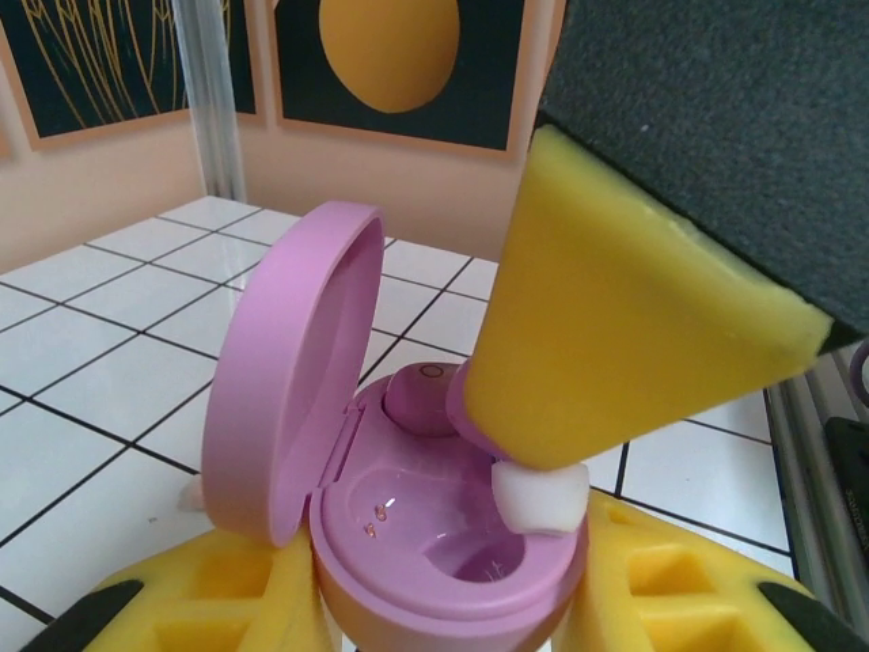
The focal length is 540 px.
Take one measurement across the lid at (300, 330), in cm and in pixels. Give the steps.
Physical span ≈ 4.5 cm
Endpoints: (236, 532), (342, 202)
Apparent span = √((342 − 236)² + (532 − 202)²) = 347 px
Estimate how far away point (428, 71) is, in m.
0.617
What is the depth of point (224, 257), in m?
0.591
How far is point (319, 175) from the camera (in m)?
0.734
